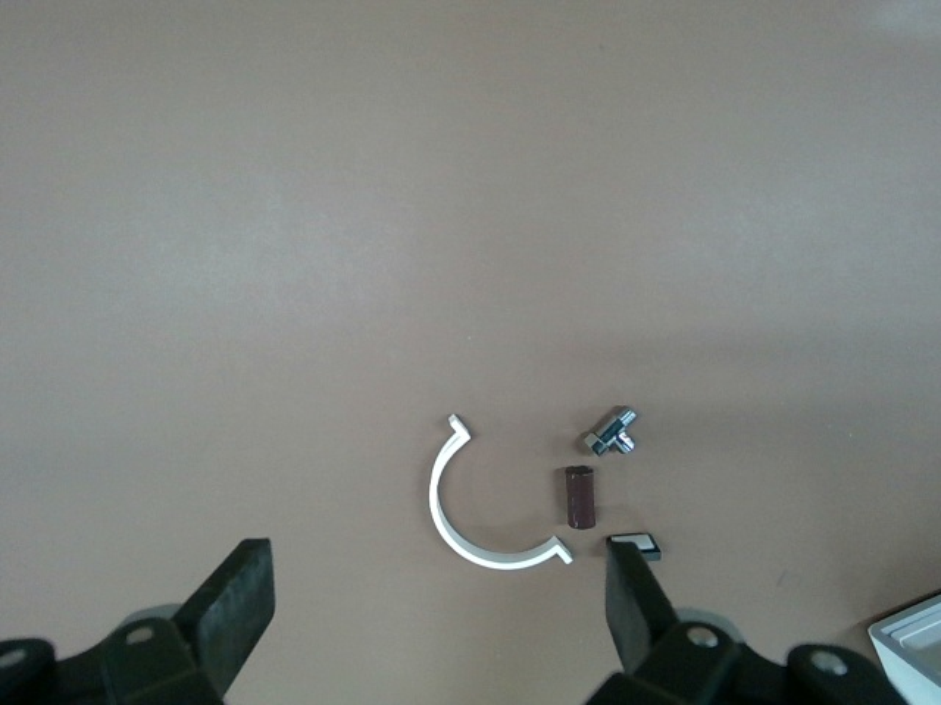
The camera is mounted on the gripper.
**Question:** What advance is still needed to bring the fingertips level with the dark cylinder at x=580, y=478 in m?
**Answer:** 0.419

**Question:** Is the dark cylinder at x=580, y=478 leftward or rightward of the gripper?
**Answer:** right

